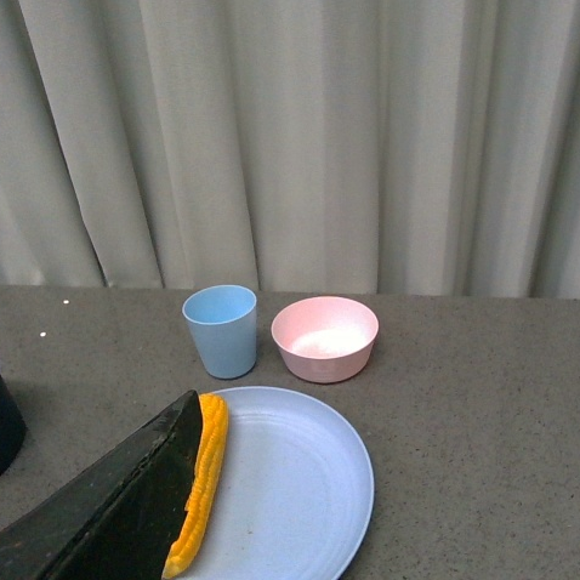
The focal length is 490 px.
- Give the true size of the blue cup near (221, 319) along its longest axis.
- approximately 0.102 m
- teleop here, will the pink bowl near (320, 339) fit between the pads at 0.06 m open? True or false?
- false
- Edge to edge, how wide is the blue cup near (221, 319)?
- approximately 0.067 m
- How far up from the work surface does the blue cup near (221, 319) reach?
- approximately 0.082 m
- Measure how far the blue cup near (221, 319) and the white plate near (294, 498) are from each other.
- approximately 0.229 m
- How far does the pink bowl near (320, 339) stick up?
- approximately 0.043 m
